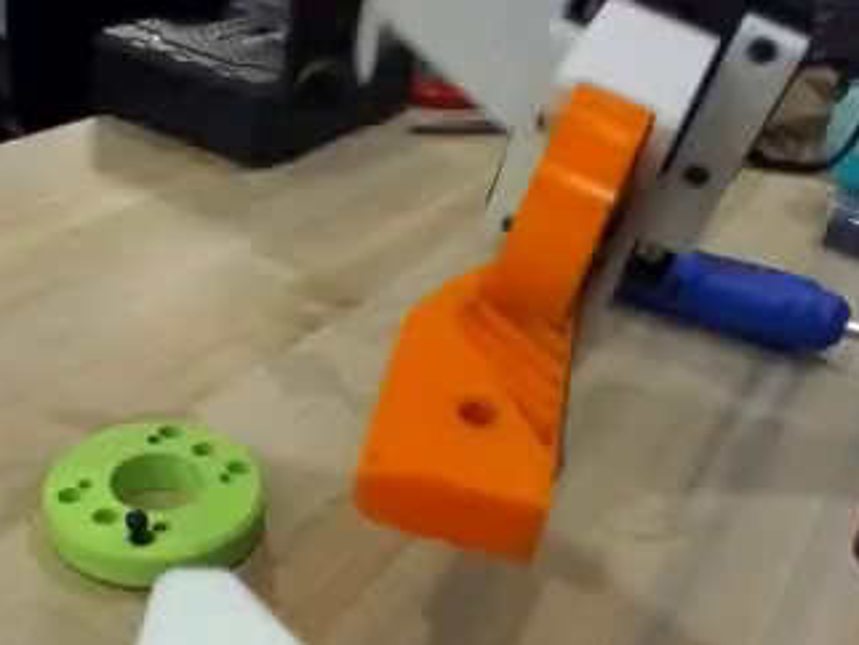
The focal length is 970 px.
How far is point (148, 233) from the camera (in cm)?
61.8
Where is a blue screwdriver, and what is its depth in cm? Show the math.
Position in the image: (732, 297)
Edges: (744, 336), (763, 266)
Span in the image = √((763 - 744)² + (336 - 266)²) = 73 px
Real span ≈ 4.3 cm
Depth = focal length · real span / span in the image = 970 · 4.3 / 73 = 57.1 cm
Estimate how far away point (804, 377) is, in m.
0.592
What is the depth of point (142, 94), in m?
0.740
